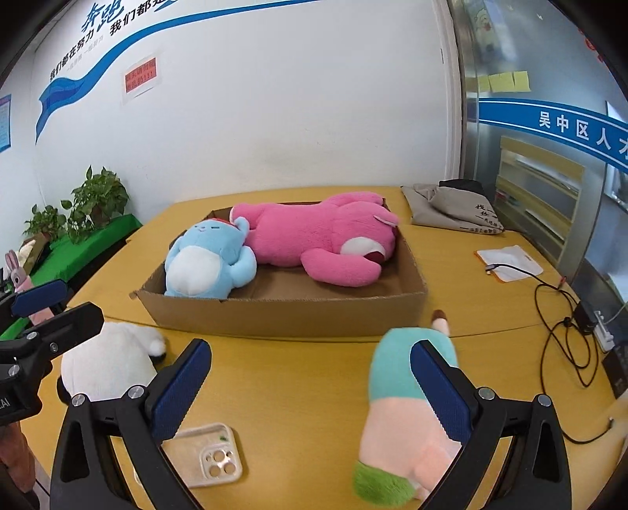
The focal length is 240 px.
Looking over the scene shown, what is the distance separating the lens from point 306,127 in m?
0.843

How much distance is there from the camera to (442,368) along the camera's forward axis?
0.265 ft

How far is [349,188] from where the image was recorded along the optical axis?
3.073 ft

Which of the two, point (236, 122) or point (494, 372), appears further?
point (236, 122)

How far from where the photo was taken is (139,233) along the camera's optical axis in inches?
31.03

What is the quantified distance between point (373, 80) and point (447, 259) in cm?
74.7

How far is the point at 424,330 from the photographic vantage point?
23.0 cm

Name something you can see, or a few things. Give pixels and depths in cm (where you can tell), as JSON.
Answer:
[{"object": "light-blue plush", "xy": [207, 263], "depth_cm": 36.3}, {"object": "shallow cardboard box", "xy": [283, 318], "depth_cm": 31.5}, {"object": "clear phone case", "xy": [204, 455]}, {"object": "big pink plush", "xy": [318, 239], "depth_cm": 42.7}]

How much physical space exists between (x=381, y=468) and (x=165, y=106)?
1340 millimetres

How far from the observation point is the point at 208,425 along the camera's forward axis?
22.7cm

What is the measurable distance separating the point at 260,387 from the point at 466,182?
0.935 meters

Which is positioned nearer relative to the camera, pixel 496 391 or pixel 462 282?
pixel 496 391

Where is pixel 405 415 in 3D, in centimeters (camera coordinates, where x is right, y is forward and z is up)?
(7.7, 16.1, -11.8)

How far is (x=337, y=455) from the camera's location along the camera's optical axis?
0.660ft

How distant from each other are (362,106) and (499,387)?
971mm

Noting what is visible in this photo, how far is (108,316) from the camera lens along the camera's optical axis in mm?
400

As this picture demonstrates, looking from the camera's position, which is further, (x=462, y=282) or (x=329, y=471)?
(x=462, y=282)

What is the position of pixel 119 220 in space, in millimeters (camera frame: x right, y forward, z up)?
(-1083, 1025, 288)
